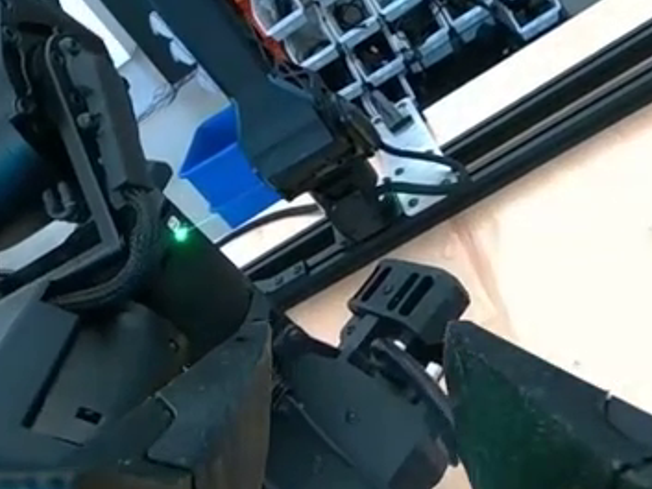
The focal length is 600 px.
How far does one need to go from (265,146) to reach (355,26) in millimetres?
1670

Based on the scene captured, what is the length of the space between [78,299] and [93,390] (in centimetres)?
2.8

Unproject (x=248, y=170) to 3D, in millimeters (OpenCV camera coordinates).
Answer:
(-285, -269, 2156)

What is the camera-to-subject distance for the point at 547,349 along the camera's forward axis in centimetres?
36.3

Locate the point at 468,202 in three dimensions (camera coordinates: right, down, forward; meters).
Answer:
(0.115, -0.035, 0.491)

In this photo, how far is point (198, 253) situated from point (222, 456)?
14.9 cm

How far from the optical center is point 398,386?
0.695 ft

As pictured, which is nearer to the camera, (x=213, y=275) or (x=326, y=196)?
(x=213, y=275)

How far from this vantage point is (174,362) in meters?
0.18

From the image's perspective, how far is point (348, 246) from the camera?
1.687 ft

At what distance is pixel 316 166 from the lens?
0.45 metres

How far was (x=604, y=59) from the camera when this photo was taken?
1.608ft

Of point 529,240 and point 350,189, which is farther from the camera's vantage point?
point 350,189

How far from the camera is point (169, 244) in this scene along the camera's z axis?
19.7 centimetres

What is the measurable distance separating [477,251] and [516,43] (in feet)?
5.83

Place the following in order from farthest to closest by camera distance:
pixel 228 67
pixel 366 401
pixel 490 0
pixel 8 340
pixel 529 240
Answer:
1. pixel 490 0
2. pixel 529 240
3. pixel 228 67
4. pixel 366 401
5. pixel 8 340

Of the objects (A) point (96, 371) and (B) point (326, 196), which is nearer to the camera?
(A) point (96, 371)

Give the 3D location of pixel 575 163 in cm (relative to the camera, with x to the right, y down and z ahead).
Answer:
(18.8, -6.2, 46.1)

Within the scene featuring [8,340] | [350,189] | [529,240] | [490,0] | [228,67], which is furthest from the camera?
[490,0]

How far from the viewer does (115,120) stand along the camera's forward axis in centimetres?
17.5

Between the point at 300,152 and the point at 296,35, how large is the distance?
1683 millimetres

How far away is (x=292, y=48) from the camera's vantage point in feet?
6.59
